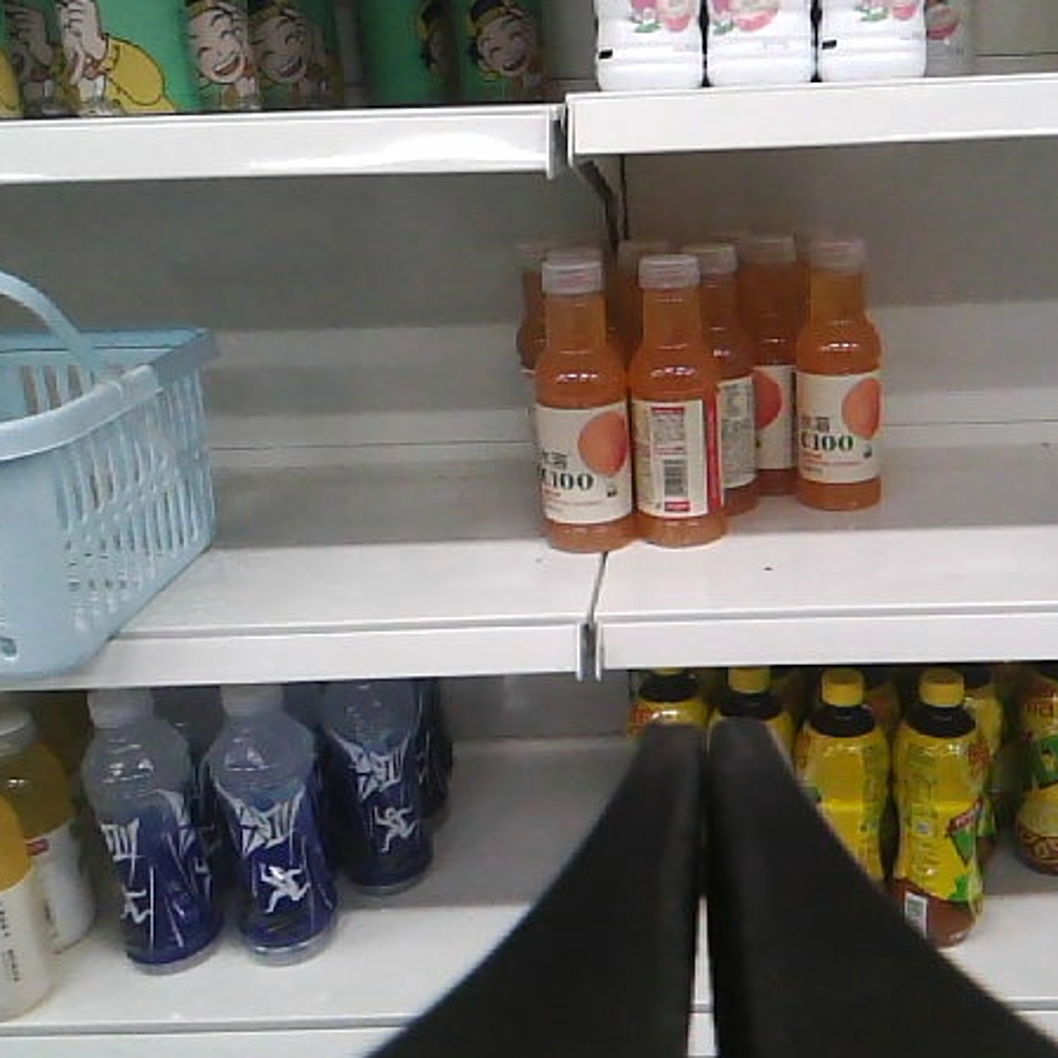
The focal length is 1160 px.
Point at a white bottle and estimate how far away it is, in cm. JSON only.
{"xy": [642, 34], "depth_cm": 66.7}
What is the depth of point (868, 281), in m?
0.98
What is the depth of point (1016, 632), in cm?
70.0
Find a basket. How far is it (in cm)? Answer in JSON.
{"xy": [81, 493], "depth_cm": 65.5}
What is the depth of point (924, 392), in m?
1.01
